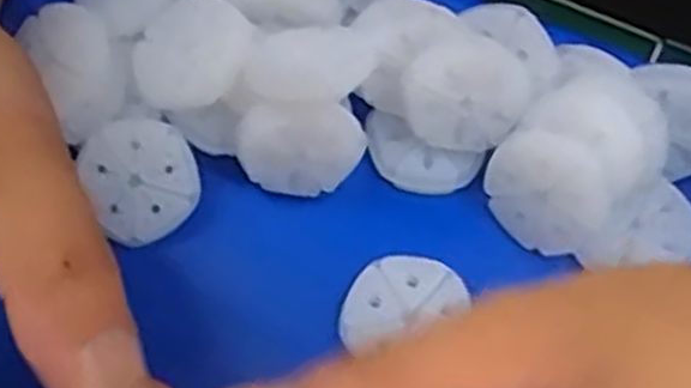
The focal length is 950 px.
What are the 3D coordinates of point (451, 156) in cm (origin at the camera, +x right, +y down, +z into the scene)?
(3.3, -1.2, 30.0)

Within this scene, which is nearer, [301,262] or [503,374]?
[503,374]

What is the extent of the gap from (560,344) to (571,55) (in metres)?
0.132

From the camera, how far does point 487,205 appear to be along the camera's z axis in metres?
0.296

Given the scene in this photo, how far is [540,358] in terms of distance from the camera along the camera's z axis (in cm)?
17.5

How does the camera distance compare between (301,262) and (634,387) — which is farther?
(301,262)

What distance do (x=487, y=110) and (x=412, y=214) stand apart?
1.65 inches

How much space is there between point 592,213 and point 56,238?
158mm

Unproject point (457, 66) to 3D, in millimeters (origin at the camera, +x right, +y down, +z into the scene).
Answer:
(33, -38, 285)

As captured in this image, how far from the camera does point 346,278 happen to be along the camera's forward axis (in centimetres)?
30.2

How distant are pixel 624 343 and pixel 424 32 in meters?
0.132

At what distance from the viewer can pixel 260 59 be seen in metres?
0.283

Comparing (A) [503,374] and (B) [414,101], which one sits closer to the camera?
(A) [503,374]

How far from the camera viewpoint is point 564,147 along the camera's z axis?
27.4 centimetres

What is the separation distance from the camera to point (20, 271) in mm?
175

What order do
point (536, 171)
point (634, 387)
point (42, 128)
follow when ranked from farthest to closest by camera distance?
point (536, 171) → point (42, 128) → point (634, 387)

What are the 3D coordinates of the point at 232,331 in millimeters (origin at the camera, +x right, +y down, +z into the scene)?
(-36, 43, 296)

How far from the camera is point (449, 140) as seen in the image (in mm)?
296

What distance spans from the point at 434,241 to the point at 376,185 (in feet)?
0.085

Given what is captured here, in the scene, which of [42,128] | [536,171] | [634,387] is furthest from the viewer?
[536,171]

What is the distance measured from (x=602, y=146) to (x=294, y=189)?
0.092 meters

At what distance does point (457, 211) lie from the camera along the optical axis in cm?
30.4

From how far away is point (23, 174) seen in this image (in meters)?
0.183
